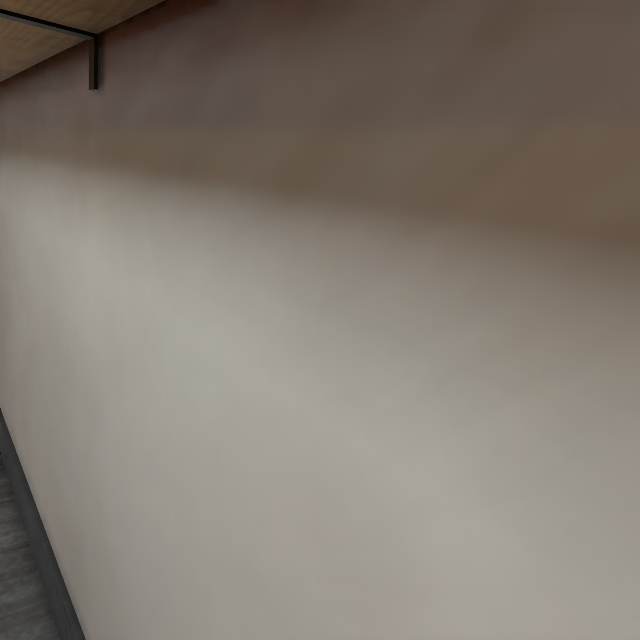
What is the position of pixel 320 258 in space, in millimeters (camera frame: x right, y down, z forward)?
(0, -34, 284)

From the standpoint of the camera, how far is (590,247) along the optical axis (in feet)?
0.56

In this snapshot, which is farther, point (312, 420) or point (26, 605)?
point (26, 605)

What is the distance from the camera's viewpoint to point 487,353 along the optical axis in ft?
0.67

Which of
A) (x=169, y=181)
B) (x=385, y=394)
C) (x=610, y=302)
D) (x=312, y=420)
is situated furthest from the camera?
(x=169, y=181)

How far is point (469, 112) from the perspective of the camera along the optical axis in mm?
205

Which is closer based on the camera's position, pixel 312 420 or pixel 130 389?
pixel 312 420

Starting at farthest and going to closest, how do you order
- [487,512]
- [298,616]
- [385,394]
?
[298,616] > [385,394] > [487,512]

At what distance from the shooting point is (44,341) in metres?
0.90

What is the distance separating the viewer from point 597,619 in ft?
0.58

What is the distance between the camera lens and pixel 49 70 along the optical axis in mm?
753

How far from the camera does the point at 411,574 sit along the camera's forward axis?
24.5 cm

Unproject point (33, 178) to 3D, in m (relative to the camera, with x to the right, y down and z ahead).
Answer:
(-0.491, -0.242, 0.893)

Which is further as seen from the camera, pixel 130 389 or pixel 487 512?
pixel 130 389

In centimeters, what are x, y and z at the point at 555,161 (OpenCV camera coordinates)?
(8.1, -5.4, 17.9)

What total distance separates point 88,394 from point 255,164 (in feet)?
1.60

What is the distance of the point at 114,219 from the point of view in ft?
1.84

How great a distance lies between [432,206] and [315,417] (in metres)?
0.14

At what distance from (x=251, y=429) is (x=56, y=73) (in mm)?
639

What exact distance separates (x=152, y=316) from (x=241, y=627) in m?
0.27

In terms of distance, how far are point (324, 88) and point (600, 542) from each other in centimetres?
23.7

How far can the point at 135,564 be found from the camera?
22.66 inches

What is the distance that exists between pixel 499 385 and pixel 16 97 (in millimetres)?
1092
